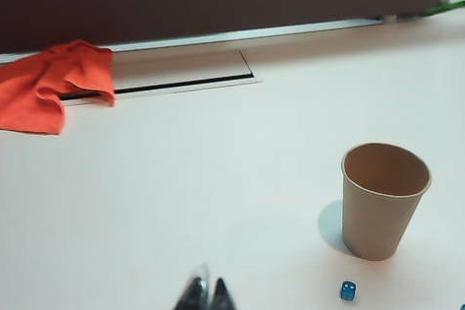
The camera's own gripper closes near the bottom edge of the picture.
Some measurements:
[request] Tell me the distance from the viewpoint to the blue die at (347, 292).
[reply] approximately 38.6 cm
[request] Please report the distance between the fingertips and the cup at (384, 177).
[reply] approximately 36.9 cm
[request] Which direction, left or right, aligns the end effector with the blue die at (347, 292)?
[reply] right
